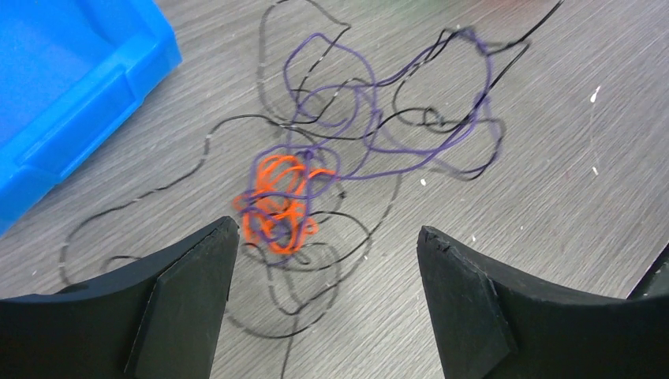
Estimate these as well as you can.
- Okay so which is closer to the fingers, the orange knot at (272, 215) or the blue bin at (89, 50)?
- The orange knot.
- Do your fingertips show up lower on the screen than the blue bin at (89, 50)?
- Yes.
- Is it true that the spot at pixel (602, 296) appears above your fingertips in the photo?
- No.
